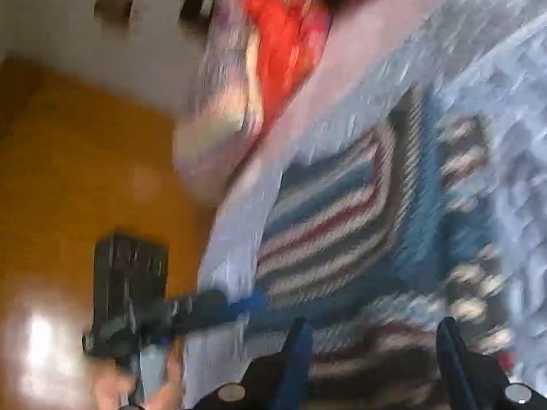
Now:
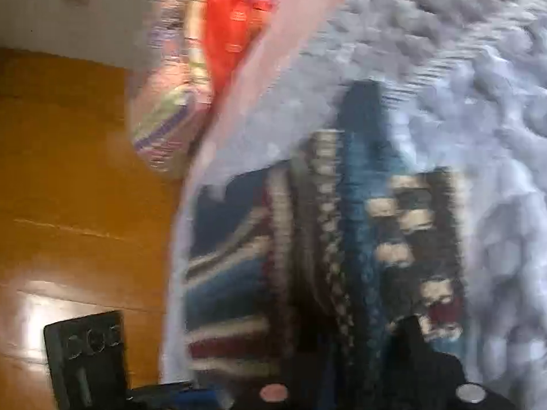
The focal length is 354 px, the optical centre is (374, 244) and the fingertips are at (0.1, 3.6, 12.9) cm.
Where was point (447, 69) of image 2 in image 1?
[471, 75]
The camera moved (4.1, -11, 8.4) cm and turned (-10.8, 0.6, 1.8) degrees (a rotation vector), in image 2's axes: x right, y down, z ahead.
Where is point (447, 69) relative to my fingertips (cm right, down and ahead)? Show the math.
Match in image 1: (471, 75)
Lens distortion: too large to triangulate
Estimated depth ≈ 16.7 cm
Right of the camera ≈ 3.8 cm
Down from the camera ≈ -9.2 cm
Offset = (right, down, depth) − fingertips = (3.8, -9.2, 16.7) − (0.1, 3.6, 12.9) = (3.7, -12.8, 3.8) cm
Would closing now pinch that exact spot? no
